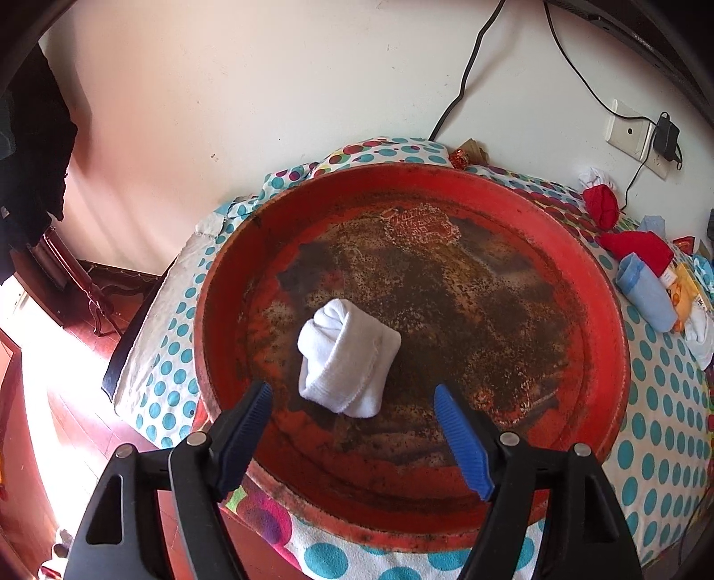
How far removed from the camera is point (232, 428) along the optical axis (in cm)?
7.5

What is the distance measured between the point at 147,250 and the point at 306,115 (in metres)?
0.886

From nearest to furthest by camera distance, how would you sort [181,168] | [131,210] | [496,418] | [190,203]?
[496,418], [181,168], [190,203], [131,210]

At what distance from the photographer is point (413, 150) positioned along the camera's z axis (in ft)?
1.051

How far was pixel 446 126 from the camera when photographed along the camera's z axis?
0.335 meters

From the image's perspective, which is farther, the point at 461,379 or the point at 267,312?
the point at 267,312

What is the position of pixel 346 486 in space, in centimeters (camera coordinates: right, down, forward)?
(-0.4, 9.8, 12.8)

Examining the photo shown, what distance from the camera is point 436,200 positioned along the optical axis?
0.925 ft

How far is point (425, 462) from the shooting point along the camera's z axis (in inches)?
5.25

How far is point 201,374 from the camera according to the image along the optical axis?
0.435ft

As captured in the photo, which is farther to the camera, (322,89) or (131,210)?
(131,210)

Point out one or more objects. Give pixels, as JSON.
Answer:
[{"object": "polka-dot cloth-covered table", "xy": [661, 424]}, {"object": "light blue rolled sock", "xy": [645, 292]}]

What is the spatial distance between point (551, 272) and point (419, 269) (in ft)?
0.453

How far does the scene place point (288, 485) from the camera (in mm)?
101

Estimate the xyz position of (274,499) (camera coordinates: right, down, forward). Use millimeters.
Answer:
(-34, 84, 96)

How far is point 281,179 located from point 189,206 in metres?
0.358

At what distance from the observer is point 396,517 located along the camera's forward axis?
4.19 inches

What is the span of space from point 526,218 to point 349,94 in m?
0.318
